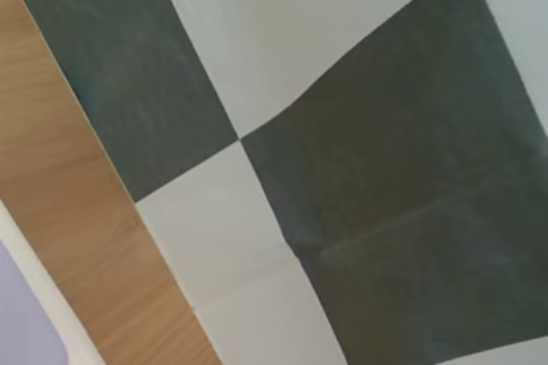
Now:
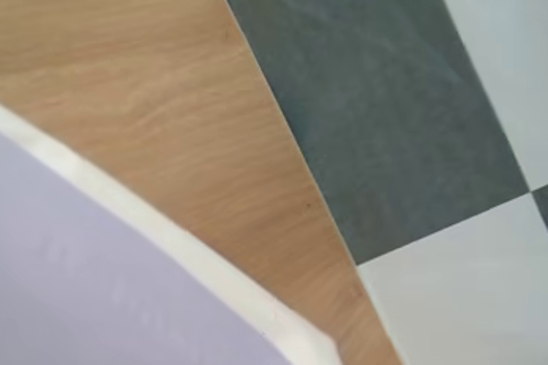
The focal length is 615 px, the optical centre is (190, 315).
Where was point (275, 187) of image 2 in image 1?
[68, 142]
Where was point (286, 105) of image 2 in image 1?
[74, 81]
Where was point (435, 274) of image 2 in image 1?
[187, 203]
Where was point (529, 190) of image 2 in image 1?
[238, 138]
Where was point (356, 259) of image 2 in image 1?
[134, 198]
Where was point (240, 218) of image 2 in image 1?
[41, 163]
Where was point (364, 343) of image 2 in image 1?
[142, 258]
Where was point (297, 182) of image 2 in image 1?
[85, 139]
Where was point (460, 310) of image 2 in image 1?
[206, 228]
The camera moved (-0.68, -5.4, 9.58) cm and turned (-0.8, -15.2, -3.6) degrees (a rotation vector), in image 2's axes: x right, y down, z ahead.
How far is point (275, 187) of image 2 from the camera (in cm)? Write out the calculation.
In image 1: (68, 142)
Lens distortion: small
Corrected for the turn = (68, 142) rotated by (0.8, 15.2, 3.6) degrees = (244, 133)
Shift in y = 133 - 187 = -54 px
Pixels from centre = 133 - 315 = -182 px
Depth = (focal length × move down - pixels from centre × move ahead) / shift = (615 × (-5.4) - (-182) × 9.58) / (-54) = (-3321 - (-1743.56)) / (-54) = -1577.44 / (-54) = 29.2 cm
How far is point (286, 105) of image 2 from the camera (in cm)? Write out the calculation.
In image 1: (74, 81)
Lens distortion: small
Corrected for the turn = (74, 81) rotated by (0.8, 15.2, 3.6) degrees = (253, 72)
Shift in x = 253 - 286 = -33 px
Pixels from centre = 253 - 190 = 63 px
Depth = (focal length × move right - pixels from centre × move ahead) / shift = (615 × (-0.68) - 63 × 9.58) / (-33) = (-418.2 - 603.54) / (-33) = -1021.74 / (-33) = 31.0 cm
